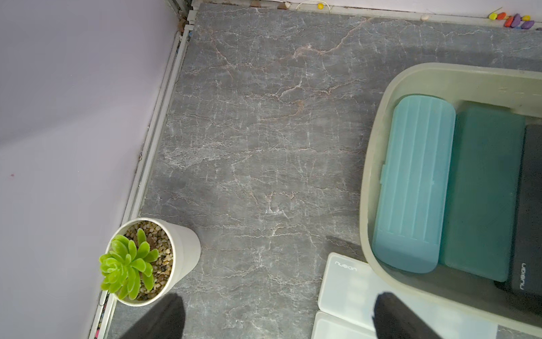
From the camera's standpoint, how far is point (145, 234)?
278 millimetres

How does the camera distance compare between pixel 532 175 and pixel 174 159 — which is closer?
pixel 532 175

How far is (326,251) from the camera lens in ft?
1.036

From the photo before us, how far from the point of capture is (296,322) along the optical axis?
30.5cm

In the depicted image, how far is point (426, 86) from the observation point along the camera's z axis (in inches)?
11.89

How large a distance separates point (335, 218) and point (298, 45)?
270 mm

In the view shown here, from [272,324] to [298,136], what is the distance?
0.839 feet

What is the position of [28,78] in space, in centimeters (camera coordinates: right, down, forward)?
(-27.4, -9.6, 26.2)

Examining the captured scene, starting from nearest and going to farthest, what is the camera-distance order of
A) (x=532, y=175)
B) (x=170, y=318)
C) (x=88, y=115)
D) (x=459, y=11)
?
(x=170, y=318), (x=532, y=175), (x=88, y=115), (x=459, y=11)

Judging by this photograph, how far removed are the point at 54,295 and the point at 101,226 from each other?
99mm

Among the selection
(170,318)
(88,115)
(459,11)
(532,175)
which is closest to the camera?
(170,318)

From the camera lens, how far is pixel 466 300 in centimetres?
24.1

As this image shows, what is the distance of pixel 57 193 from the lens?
0.308m

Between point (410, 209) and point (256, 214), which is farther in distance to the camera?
point (256, 214)

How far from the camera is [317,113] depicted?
0.357m

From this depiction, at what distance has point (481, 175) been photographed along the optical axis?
0.275 m

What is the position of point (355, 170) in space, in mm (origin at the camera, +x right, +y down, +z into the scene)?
(124, 2, 331)

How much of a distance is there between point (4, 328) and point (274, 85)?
461 mm

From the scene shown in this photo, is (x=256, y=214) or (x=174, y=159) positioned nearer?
(x=256, y=214)

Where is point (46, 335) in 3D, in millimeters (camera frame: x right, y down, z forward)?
(-315, 218, 317)

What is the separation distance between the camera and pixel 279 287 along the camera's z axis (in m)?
0.317

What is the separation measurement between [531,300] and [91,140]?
0.597 metres

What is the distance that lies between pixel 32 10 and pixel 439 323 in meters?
0.570
